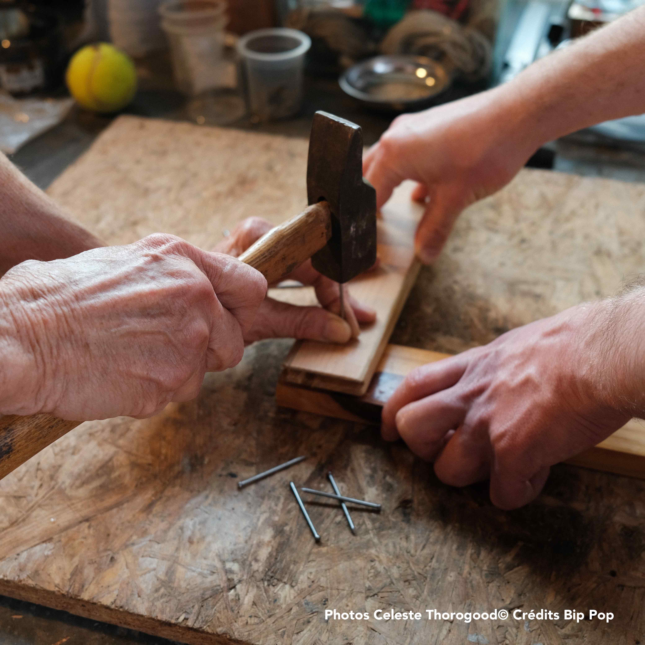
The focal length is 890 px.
measured distance the plastic bucket located at 273,71 to the rusty hammer head located at 342,196	39.4 cm
the rusty hammer head located at 342,196-to-spot at pixel 439,44 depth gap	37.2 cm
estimated depth of the plastic bucket located at 273,71	88.3 cm
